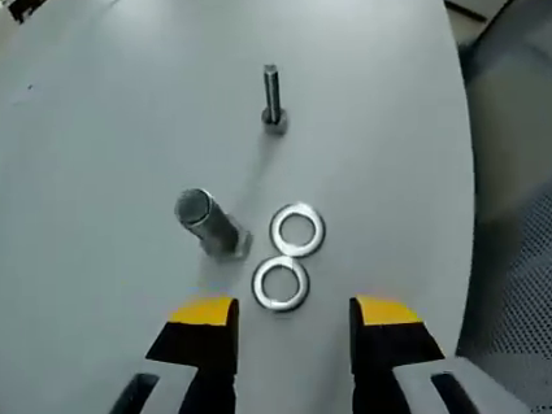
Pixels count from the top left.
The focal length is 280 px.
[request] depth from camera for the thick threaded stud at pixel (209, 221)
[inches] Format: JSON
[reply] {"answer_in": 5}
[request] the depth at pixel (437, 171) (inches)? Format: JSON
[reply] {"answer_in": 7}
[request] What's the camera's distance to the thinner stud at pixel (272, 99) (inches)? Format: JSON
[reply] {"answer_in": 7}
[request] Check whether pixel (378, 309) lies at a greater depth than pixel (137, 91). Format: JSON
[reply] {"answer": false}
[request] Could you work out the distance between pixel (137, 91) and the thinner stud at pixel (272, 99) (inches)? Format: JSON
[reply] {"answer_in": 6}
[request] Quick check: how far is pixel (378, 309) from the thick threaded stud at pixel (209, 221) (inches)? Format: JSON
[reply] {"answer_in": 3}
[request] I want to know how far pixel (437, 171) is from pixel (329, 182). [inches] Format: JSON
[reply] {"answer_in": 4}
